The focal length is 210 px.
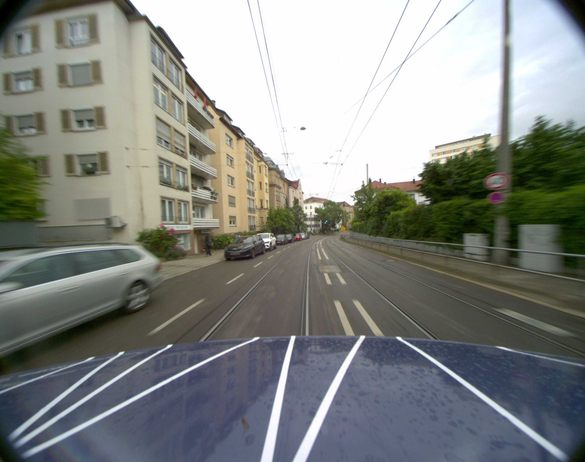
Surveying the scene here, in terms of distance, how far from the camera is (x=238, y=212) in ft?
102

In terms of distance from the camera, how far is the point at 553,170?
22.7ft

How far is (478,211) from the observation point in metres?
8.70

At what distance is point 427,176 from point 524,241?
5.72 meters

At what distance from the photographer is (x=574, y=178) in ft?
22.3

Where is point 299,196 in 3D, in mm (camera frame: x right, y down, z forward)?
(2131, -13218, 74698)

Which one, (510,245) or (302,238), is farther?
(302,238)

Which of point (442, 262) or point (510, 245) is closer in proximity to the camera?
point (510, 245)

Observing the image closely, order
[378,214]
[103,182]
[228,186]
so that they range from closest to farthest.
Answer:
1. [103,182]
2. [378,214]
3. [228,186]

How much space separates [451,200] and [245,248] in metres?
11.9

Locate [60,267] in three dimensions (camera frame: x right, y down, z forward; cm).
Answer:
(-368, 53, 324)

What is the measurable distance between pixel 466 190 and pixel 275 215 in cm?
3296

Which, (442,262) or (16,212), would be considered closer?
(16,212)

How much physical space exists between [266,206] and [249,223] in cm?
941

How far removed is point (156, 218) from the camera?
13889 millimetres

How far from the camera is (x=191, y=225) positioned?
691 inches

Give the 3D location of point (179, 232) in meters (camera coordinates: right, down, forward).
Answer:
(-8.86, -0.11, 15.91)

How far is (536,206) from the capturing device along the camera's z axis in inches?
258

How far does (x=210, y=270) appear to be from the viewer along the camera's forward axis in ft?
32.4

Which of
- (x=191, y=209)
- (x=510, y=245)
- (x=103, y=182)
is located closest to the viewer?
(x=510, y=245)

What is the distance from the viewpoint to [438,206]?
11119 mm

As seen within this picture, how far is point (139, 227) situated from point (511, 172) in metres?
20.3

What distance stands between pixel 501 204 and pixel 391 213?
38.5 ft
